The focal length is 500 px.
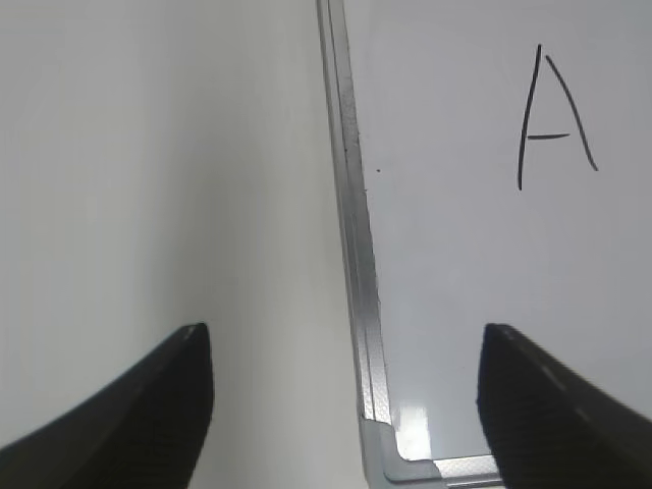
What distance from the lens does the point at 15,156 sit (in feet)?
1.14

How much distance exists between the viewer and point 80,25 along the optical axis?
364 mm

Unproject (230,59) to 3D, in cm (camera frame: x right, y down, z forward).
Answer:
(-6.8, -12.0, 35.9)

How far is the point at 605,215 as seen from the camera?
1.108ft

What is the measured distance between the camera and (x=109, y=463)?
0.233ft

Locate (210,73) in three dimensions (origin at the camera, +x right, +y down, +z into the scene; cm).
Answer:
(-8.2, -11.0, 35.8)

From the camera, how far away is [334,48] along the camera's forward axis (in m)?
0.36

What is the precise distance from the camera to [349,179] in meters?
0.34

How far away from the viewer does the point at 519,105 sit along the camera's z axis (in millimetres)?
350

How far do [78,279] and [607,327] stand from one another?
34.8 cm

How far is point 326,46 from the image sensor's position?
1.174ft

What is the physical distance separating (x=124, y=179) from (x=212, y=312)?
0.11 meters

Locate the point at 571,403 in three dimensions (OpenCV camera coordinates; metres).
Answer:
(0.040, 0.028, 0.082)

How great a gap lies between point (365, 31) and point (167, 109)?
0.15 m

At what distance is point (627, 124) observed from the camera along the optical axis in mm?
347

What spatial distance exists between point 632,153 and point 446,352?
18.6 cm

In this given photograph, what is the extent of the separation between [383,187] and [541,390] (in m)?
0.26

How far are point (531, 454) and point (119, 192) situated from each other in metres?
0.32
